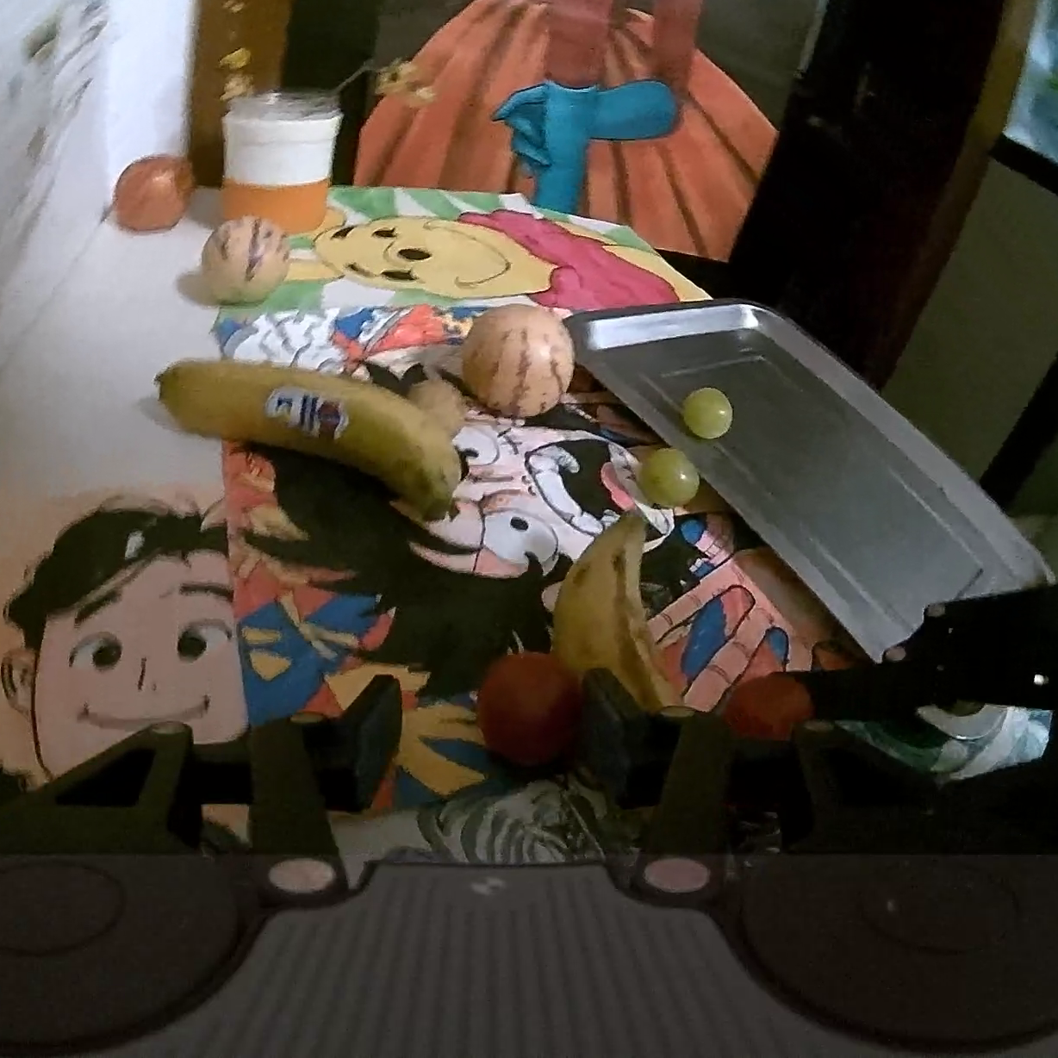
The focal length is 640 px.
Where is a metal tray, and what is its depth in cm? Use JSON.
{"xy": [839, 484], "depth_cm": 31.0}
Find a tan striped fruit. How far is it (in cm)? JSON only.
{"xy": [519, 351], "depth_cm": 27.0}
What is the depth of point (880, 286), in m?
0.771
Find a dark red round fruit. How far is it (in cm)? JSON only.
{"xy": [528, 706], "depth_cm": 15.8}
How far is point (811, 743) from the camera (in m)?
0.091
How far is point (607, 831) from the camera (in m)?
0.159
